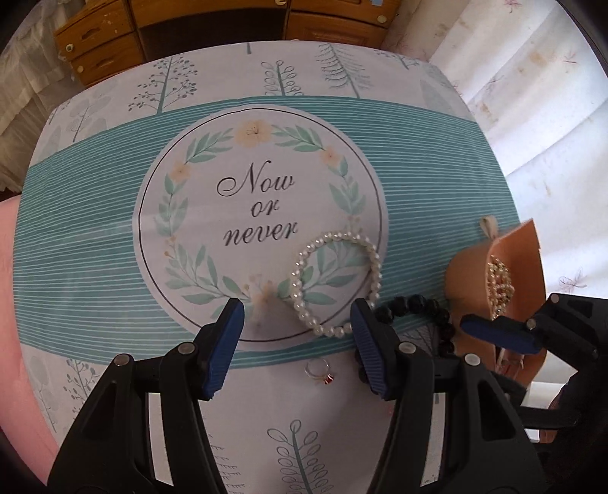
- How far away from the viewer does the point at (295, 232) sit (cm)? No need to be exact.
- ~17 centimeters
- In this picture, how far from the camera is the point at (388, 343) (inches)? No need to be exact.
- ~3 inches
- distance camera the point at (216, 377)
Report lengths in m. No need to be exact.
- ~0.07 meters
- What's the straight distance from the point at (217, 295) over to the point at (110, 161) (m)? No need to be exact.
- ~0.17 meters
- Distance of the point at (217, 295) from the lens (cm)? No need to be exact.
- ~15 centimeters
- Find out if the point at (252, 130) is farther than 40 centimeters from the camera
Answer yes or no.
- no
